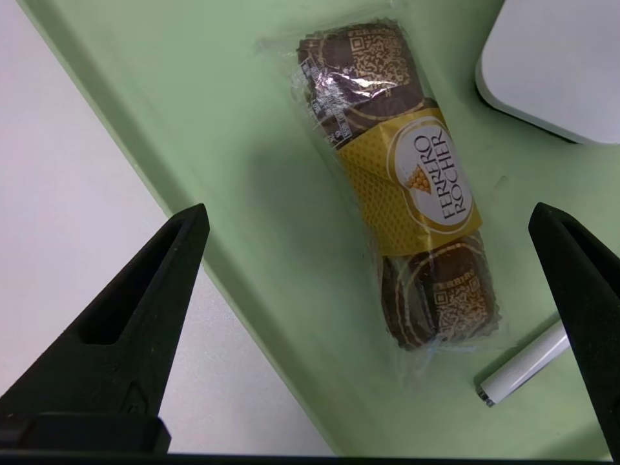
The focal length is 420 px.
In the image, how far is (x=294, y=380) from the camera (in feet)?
0.574

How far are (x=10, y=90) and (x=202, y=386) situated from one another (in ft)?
0.503

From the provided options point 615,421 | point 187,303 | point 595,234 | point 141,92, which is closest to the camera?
point 615,421

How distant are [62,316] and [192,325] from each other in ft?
0.201

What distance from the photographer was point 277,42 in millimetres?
166

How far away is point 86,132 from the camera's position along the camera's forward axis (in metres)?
0.184

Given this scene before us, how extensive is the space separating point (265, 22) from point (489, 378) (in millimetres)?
165

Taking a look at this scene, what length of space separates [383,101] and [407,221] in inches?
1.48

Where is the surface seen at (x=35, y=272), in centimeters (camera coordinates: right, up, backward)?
(-12.3, -1.8, -19.3)

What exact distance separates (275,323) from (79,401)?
4.51 inches

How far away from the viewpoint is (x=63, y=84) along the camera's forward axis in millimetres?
184

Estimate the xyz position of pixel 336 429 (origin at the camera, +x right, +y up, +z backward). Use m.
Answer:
(0.011, -0.083, -0.175)

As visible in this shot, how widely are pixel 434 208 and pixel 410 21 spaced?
7.9 centimetres

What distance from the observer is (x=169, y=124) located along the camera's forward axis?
176mm

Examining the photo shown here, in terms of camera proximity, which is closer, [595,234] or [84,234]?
[595,234]

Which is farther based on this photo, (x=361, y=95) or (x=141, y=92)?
(x=141, y=92)

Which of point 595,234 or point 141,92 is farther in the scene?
point 141,92

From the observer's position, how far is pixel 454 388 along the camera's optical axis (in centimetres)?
16.6

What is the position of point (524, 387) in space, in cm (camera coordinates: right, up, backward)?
(8.5, -6.2, -16.1)

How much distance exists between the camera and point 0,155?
0.191 m

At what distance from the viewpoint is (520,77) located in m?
0.130

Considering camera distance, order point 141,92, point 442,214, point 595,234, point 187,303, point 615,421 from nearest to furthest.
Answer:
1. point 615,421
2. point 187,303
3. point 442,214
4. point 595,234
5. point 141,92

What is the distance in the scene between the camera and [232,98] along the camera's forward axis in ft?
0.559
